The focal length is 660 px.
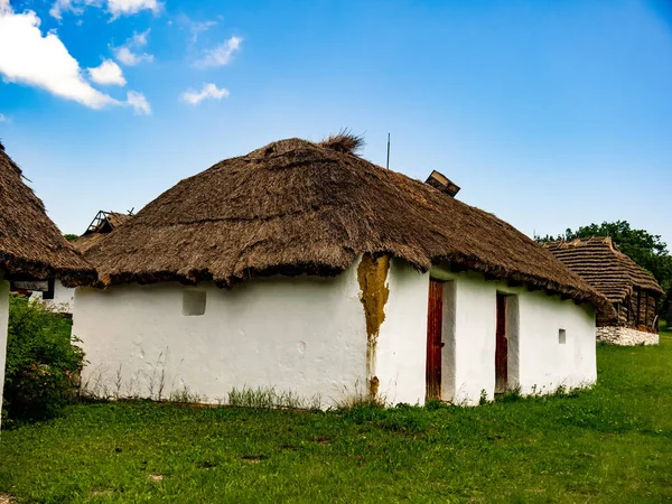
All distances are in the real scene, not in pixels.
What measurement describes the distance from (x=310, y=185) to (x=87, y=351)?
4.86 m

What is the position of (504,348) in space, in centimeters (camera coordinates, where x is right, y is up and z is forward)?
(321, -184, 1262)

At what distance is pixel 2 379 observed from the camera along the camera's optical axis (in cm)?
610

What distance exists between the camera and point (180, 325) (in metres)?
10.3

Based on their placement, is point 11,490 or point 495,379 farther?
point 495,379

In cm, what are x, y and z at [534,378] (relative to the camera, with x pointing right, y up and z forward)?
(392, -248, 1309)

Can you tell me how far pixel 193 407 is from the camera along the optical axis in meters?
9.76

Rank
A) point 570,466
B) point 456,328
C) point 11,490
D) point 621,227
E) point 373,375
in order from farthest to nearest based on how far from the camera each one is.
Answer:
point 621,227
point 456,328
point 373,375
point 570,466
point 11,490

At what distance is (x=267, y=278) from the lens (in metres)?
9.60

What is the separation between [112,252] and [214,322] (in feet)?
8.81

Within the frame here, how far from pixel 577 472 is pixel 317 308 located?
156 inches

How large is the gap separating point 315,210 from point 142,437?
13.3 ft

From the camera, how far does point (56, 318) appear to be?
10.5 m

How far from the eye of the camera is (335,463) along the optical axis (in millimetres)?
6340

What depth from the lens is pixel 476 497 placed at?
18.2ft

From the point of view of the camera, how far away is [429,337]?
1045 centimetres

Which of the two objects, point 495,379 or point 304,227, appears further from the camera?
point 495,379

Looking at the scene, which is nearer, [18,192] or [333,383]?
[18,192]

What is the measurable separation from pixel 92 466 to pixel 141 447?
2.76 ft

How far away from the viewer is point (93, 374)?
1130cm

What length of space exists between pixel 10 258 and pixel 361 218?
4.87 metres

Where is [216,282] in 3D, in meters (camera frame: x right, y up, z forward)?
(-1.69, -0.44, 9.38)

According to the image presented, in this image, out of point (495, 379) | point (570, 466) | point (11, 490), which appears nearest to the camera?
point (11, 490)
